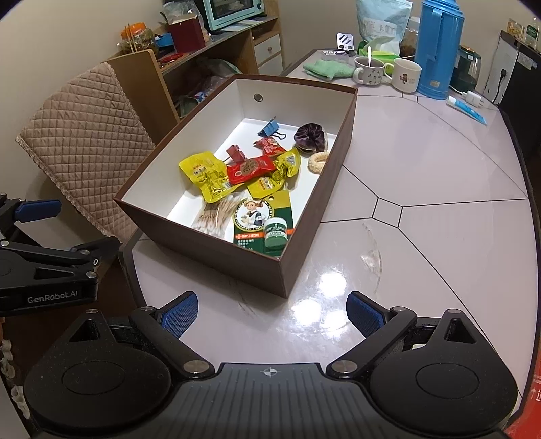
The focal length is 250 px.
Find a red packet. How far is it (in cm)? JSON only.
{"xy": [258, 166], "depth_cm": 40.1}
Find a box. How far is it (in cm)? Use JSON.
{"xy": [158, 197], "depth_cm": 37.2}
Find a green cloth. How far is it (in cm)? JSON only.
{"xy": [329, 70], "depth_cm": 58.3}
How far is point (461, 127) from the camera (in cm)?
47.2
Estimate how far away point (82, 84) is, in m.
0.56
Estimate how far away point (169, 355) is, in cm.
6.1
